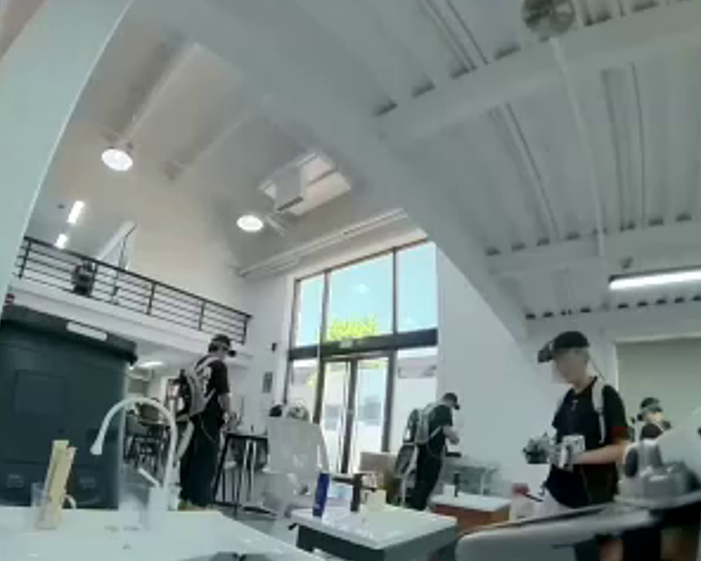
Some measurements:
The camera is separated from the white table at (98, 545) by 0.49 m.
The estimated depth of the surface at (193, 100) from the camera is 4.93 m.
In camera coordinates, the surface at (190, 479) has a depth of 2.42 m.
